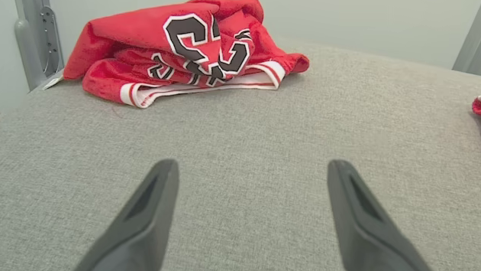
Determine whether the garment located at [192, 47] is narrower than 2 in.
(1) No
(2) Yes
1
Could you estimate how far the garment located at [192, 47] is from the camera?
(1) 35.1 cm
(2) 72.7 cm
1
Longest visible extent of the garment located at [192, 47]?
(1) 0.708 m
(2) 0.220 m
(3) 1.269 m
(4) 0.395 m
2
